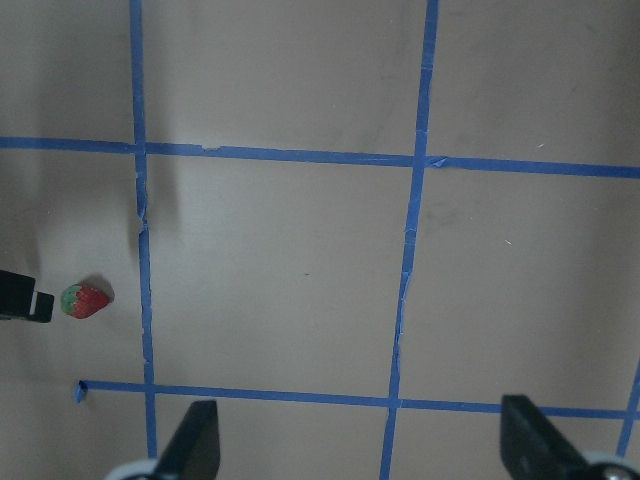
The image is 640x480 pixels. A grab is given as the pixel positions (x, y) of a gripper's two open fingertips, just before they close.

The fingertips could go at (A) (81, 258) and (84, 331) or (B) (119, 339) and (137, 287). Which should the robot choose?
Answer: A

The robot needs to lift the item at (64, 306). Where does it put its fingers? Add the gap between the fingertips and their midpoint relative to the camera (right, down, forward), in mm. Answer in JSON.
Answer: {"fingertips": [[68, 273], [106, 318]], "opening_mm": 54, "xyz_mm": [-217, 51, 431]}

